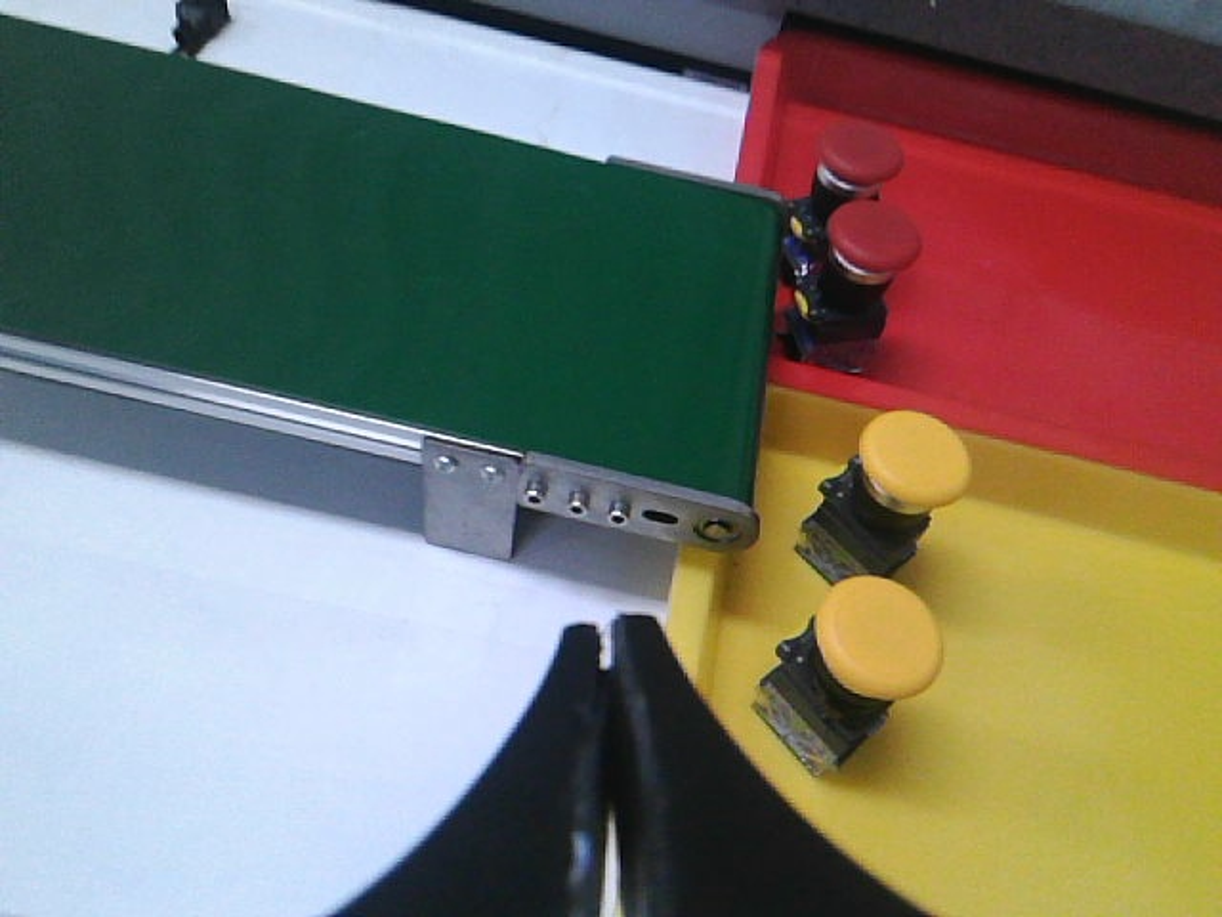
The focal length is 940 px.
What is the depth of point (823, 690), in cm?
29.3
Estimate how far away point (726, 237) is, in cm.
37.4
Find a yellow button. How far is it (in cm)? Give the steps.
Location: (875, 631)
Edges: (854, 690), (904, 589)
Size in the image = sqrt((904 - 854)**2 + (690 - 589)**2) = 113 px
Physical size ~ 3.5 cm
Distance from the camera = focal length * physical size / size in the image = 940 * 3.5 / 113 = 29.1 cm
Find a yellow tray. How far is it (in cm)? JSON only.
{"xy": [1045, 782], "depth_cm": 33.6}
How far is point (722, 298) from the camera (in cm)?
35.7
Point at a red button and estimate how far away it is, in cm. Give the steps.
Location: (871, 234)
Edges: (829, 236), (919, 236)
Size in the image = 919 - 829 = 90 px
Physical size ~ 3.6 cm
Distance from the camera = focal length * physical size / size in the image = 940 * 3.6 / 90 = 37.6 cm
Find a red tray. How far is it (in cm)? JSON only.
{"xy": [1054, 323], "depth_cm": 47.1}
